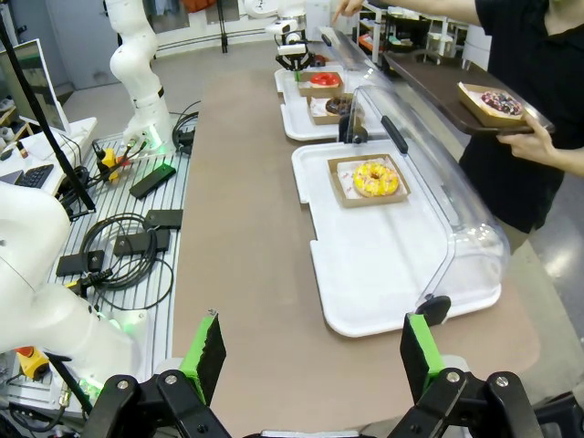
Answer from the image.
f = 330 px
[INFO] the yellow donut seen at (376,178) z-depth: 26.1 inches
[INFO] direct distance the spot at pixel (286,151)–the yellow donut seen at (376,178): 9.3 inches
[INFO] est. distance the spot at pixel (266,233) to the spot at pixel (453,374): 21.0 inches
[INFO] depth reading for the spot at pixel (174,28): 141.3 inches
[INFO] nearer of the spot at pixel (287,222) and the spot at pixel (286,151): the spot at pixel (287,222)
